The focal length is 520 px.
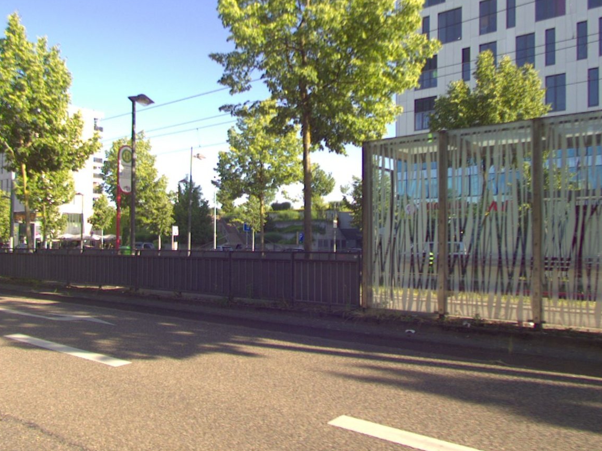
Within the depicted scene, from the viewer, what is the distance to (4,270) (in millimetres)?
14938

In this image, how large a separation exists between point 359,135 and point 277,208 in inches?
2515

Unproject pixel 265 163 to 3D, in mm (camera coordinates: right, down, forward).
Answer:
(-1624, -2679, 23235)

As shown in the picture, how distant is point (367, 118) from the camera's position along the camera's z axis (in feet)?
31.3

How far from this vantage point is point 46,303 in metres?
11.6

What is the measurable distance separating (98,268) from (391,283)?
7223mm

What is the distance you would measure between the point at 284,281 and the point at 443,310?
8.81 feet

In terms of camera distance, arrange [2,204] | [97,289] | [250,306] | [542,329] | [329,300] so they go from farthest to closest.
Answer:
[2,204]
[97,289]
[250,306]
[329,300]
[542,329]

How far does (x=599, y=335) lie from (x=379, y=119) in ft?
16.2

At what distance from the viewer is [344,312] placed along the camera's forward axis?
8.30m

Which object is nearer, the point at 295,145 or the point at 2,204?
the point at 295,145

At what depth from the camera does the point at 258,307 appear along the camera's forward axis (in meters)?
9.26

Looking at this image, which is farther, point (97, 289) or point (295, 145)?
point (295, 145)

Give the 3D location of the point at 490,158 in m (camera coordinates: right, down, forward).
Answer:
(2.50, -0.86, 7.29)

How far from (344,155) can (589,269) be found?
16.5ft

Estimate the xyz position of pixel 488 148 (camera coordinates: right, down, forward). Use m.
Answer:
(3.03, -1.23, 8.94)

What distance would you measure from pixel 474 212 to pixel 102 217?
48.3m

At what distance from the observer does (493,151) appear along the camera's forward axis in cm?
892

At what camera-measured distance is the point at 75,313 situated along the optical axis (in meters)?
9.96

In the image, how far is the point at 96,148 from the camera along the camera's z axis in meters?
15.5

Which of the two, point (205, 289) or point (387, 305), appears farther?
point (205, 289)

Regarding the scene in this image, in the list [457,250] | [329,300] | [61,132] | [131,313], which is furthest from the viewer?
[61,132]

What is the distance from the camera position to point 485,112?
18.9 meters
